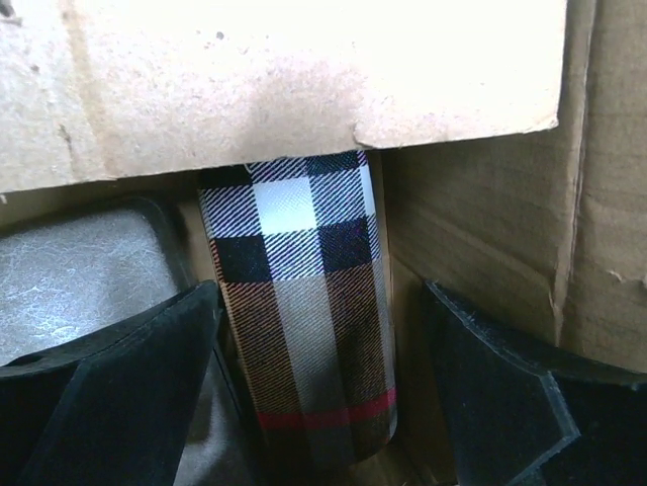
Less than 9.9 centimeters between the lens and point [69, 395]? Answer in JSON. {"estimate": true}
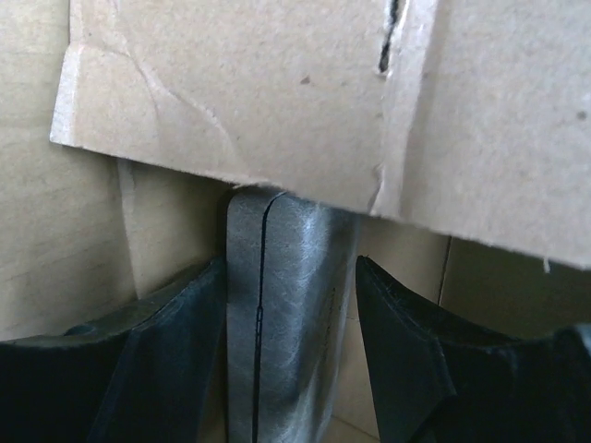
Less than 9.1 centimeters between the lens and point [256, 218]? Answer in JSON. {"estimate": false}
